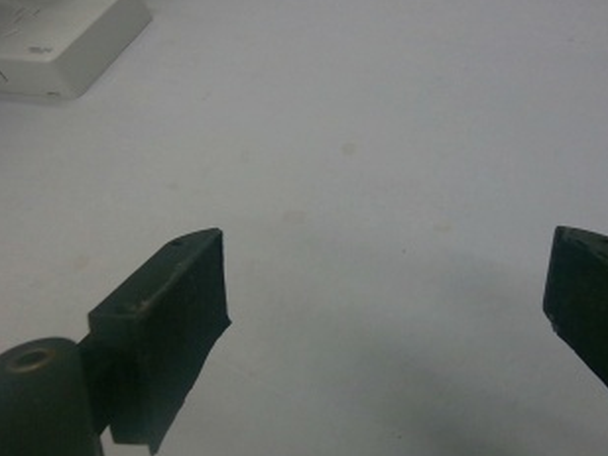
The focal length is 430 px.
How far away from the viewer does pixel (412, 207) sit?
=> ~16.4cm
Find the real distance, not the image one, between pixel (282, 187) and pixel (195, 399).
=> ~8.8cm
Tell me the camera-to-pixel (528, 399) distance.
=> ~11.5cm
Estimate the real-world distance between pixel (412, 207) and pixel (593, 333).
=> ~9.3cm
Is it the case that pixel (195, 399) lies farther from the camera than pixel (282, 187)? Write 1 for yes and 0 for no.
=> 0
